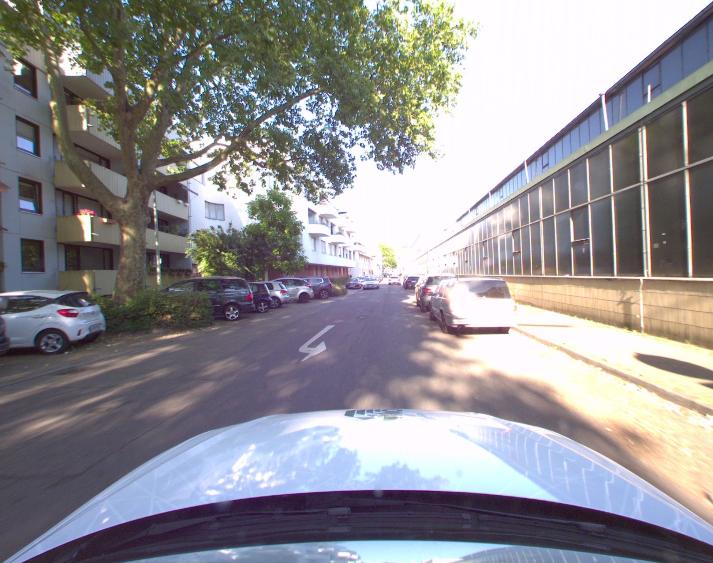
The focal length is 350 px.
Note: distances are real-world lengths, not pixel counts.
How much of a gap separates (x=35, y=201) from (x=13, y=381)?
15.7 meters

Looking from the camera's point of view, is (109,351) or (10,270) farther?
(10,270)

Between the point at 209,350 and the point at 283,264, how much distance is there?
22325 mm

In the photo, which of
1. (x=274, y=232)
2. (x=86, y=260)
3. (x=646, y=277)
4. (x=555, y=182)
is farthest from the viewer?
(x=274, y=232)

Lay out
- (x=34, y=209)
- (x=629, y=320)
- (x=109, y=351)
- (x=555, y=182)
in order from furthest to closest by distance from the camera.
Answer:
(x=34, y=209) → (x=555, y=182) → (x=109, y=351) → (x=629, y=320)

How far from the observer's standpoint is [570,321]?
9.02m

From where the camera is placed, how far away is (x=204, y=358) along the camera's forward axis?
7.21m

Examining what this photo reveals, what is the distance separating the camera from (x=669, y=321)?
21.0 feet

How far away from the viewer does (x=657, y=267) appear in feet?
22.2

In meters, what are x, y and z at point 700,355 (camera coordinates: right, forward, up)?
(5.18, 5.17, -1.09)

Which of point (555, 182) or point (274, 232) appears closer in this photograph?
point (555, 182)

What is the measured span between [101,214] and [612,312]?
2612 centimetres

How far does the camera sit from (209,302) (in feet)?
42.0

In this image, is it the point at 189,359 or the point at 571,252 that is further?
the point at 571,252

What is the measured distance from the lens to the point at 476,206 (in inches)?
1717

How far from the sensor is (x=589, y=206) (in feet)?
29.6

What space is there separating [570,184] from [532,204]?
2.80 m

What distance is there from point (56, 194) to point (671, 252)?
81.7ft

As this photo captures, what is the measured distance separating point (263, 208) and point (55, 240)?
579 inches

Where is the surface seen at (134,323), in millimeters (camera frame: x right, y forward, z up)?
(-6865, 11323, -1266)

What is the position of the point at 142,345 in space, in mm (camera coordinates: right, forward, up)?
(-5460, 9341, -1622)

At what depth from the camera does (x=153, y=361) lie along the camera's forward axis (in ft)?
24.0

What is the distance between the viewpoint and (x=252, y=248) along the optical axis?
91.6 feet
